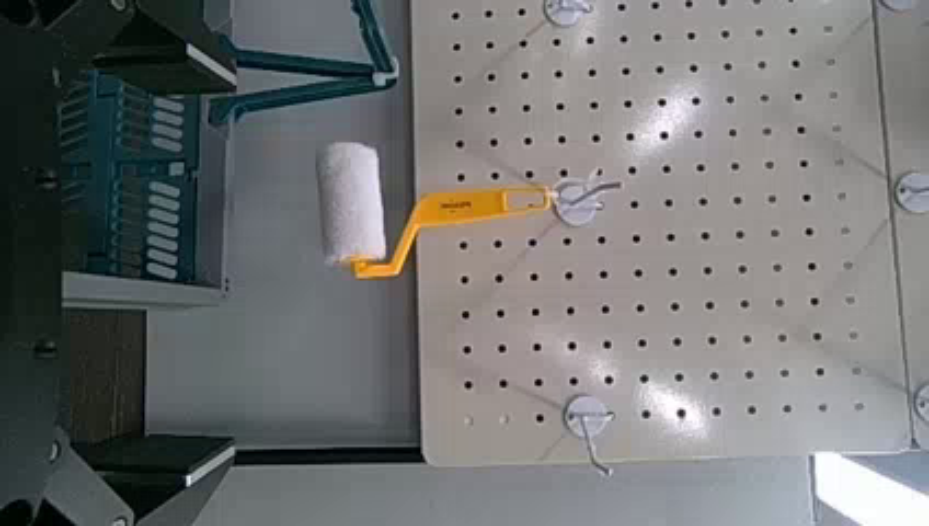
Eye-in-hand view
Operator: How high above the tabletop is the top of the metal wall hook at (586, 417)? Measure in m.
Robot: It reaches 0.05 metres.
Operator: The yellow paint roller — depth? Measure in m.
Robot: Estimated at 0.30 metres.
